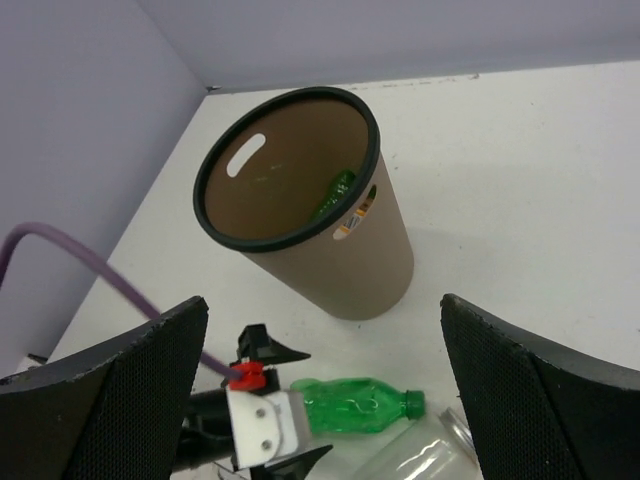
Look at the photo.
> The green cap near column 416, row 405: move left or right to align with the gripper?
Left
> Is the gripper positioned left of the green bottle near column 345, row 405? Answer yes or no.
Yes
